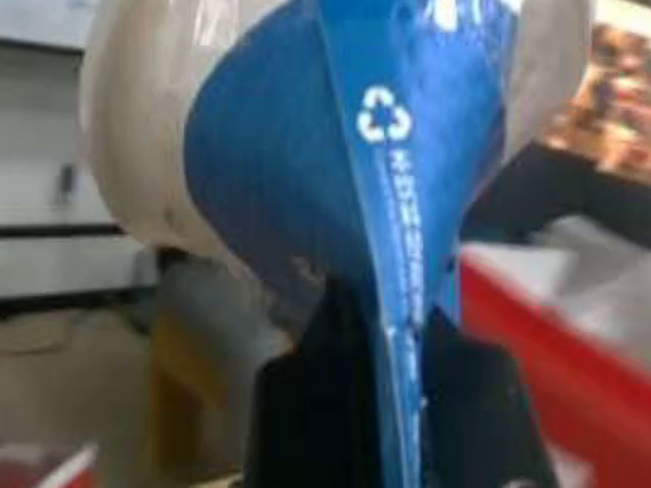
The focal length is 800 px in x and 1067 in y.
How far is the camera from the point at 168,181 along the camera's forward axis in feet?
0.540

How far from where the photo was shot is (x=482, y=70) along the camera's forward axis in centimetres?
14.9

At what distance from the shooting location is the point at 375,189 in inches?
5.21

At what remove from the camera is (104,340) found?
268.8 centimetres

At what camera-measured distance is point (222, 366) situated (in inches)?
70.74

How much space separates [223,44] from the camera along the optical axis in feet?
0.492

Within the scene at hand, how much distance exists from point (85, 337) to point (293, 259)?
2666 mm

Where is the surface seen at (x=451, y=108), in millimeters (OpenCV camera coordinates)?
(22, -18, 143)

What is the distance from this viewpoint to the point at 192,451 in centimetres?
214.6

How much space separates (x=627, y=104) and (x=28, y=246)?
6.443 feet

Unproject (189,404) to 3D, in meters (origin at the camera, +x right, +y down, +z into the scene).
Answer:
(-0.367, 0.325, 2.125)

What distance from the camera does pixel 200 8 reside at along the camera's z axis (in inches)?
5.98

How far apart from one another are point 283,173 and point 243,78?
16mm

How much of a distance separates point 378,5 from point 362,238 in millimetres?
34

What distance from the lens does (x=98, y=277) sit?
284.9cm

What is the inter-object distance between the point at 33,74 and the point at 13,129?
14.7 cm

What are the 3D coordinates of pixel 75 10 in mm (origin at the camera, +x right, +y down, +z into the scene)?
(-752, -526, 2375)

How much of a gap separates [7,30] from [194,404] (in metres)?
0.975
